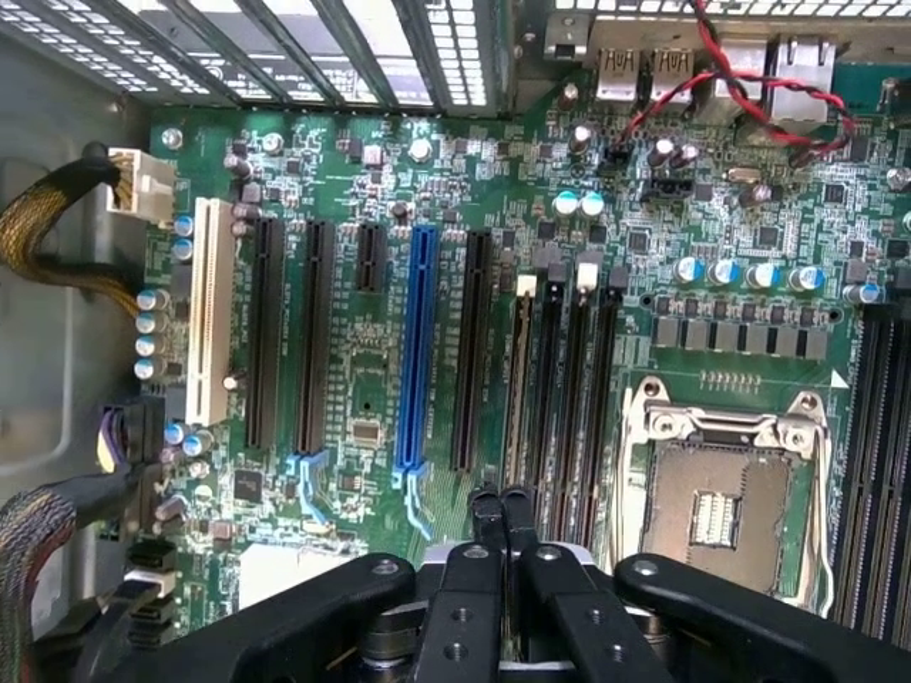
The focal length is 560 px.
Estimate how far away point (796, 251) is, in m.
0.200
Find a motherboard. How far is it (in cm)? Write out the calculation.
Position in the image: (403, 313)
Opposite edges: (138, 361), (859, 340)
Size in pixels = √((859 - 138)² + (361 - 340)²) = 721 px
Actual size ≈ 27.1 cm
Distance from the camera = focal length × actual size / size in pixels = 560 × 27.1 / 721 = 21.0 cm
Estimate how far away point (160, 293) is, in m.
0.222
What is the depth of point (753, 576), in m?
0.206
